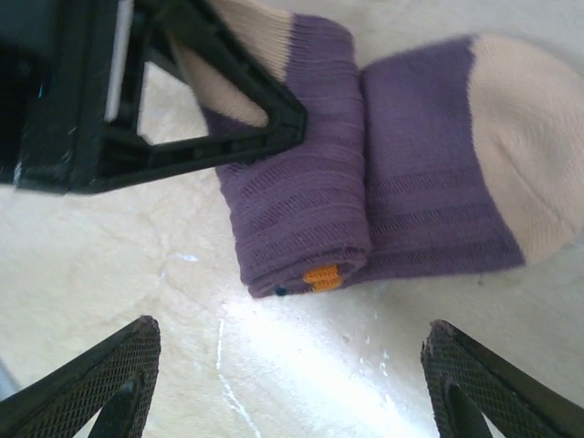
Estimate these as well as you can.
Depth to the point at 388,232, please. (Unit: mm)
134mm or so.

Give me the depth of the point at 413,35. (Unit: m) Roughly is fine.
I'd estimate 0.15m.

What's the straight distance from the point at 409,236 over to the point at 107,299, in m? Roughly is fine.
About 0.17m.

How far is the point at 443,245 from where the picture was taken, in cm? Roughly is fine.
The camera is 13cm from the point at 443,245.

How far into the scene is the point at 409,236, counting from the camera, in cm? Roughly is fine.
Its depth is about 13cm.

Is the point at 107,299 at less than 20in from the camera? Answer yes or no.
Yes

